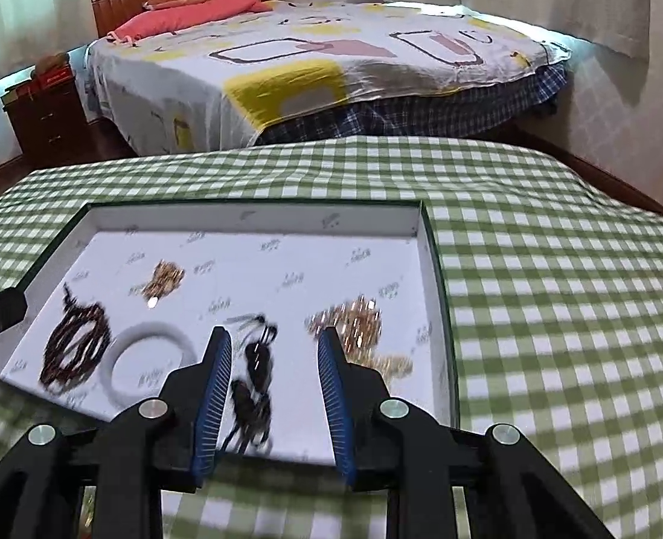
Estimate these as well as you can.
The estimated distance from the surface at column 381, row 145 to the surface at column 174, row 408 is 18.4 inches.
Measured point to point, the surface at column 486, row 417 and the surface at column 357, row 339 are 3.9 inches apart.
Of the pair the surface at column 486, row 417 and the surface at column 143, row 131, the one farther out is the surface at column 143, row 131.
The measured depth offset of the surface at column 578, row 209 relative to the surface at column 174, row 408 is 11.0 inches.
